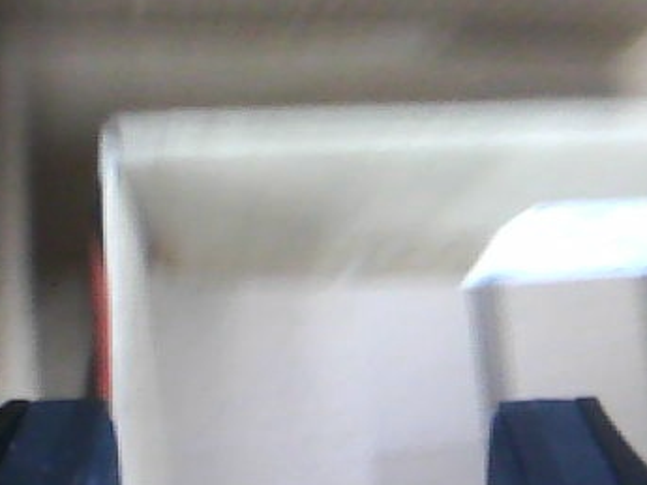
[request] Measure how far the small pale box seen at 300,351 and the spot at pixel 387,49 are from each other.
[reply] about 10.7 cm
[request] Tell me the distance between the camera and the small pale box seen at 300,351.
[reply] about 30.9 cm
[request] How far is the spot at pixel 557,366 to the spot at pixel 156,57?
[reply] about 17.3 cm
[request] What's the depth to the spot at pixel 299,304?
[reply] about 31.2 cm
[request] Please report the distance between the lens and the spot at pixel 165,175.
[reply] about 17.7 cm
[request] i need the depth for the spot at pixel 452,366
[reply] about 32.1 cm
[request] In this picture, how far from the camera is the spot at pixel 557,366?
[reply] about 32.8 cm
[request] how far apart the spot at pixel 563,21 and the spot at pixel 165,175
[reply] about 19.5 cm
